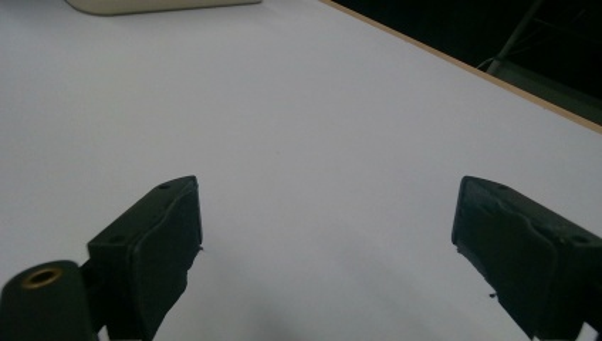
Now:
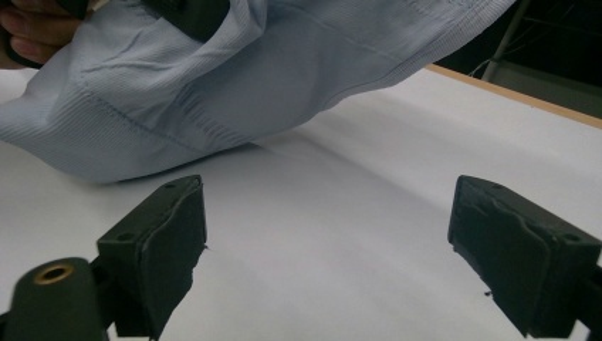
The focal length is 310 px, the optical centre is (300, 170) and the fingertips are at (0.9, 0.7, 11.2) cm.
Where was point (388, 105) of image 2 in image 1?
[390, 96]
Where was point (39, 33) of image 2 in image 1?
out of view
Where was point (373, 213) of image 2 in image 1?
[376, 207]
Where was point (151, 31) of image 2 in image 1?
out of view
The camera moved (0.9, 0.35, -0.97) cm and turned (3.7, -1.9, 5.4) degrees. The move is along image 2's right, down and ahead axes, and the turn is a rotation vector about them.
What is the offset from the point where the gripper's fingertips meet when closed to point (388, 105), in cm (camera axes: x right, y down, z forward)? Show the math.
In image 1: (390, 96)
Lens distortion: small, but there's too little parallax to triangulate reliably
Estimated depth ~ 33.8 cm
Right of the camera = (x - centre x) * depth / focal length = (388 - 300) * 33.8 / 310 = 9.6 cm
Down from the camera = (y - centre y) * depth / focal length = (105 - 170) * 33.8 / 310 = -7.1 cm
Offset = (right, down, depth) - fingertips = (9.6, -7.1, 33.8) - (0.9, 0.7, 11.2) = (8.7, -7.8, 22.6) cm
Would the fingertips close on that exact spot? no
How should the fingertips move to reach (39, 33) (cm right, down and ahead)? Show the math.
In image 1: out of view, so can't triangulate
Estimated depth ~ 18.3 cm
Right of the camera ~ -15.6 cm
Down from the camera ~ -8.2 cm
Offset = (right, down, depth) - fingertips = (-15.6, -8.2, 18.3) - (0.9, 0.7, 11.2) = (-16.5, -8.9, 7.1) cm
Would the fingertips close on that exact spot? no
